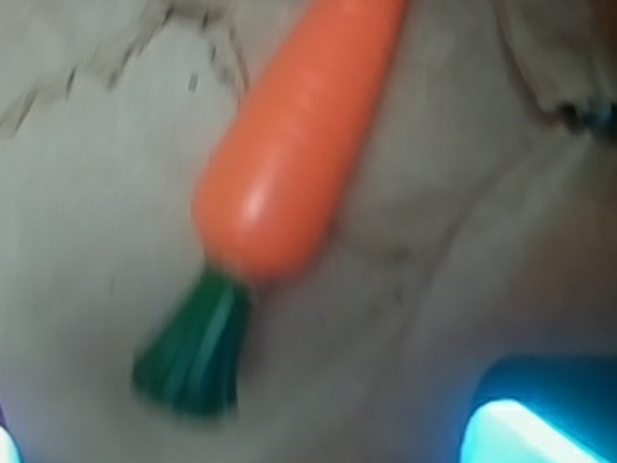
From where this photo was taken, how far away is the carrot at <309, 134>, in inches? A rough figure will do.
5 in
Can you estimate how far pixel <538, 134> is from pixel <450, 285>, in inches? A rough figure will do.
2 in
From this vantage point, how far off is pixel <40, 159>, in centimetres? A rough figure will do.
14 cm
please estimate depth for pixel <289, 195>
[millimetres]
131 mm
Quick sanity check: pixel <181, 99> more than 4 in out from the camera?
Yes
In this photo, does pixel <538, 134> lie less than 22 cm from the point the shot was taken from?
Yes
